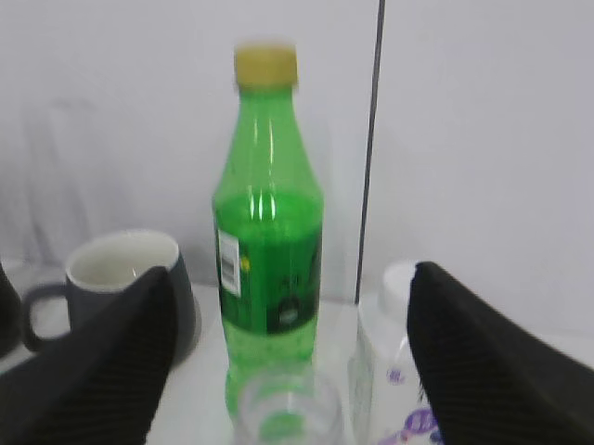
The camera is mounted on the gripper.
camera distance difference the spot at <540, 150> vs the white bottle located at <393, 371>: 9.1 cm
more remote of the spot at <65, 84> and the spot at <252, 202>: The spot at <65, 84>
far object the spot at <63, 96> vs the spot at <83, 365>: The spot at <63, 96>
the spot at <385, 142> depth estimate: 36.3 cm
the spot at <8, 131> camera depth: 43.1 cm
